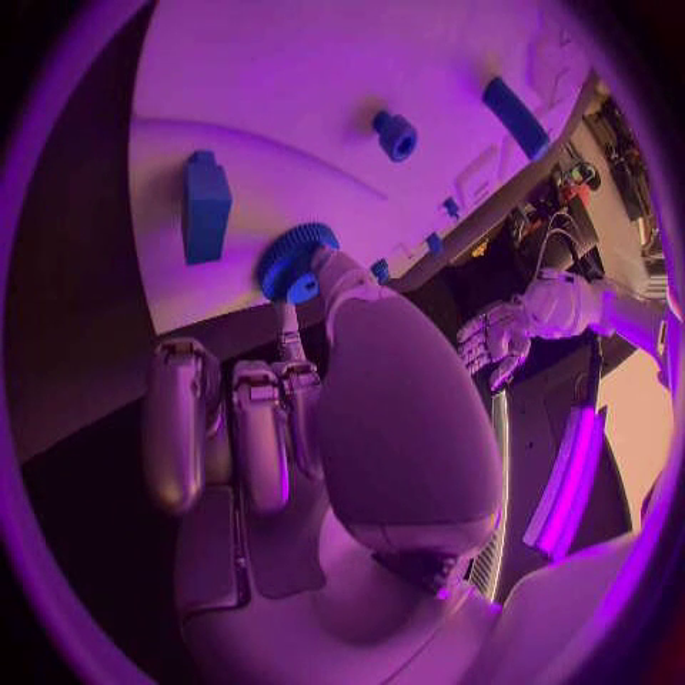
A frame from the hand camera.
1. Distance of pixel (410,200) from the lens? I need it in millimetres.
About 139 millimetres.
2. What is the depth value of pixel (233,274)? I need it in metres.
About 0.105 metres.
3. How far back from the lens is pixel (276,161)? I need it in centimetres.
About 6.1 centimetres.
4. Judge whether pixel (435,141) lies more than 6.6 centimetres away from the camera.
Yes.
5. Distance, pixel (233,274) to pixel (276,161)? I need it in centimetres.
About 6.4 centimetres.
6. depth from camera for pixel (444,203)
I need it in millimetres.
About 174 millimetres.
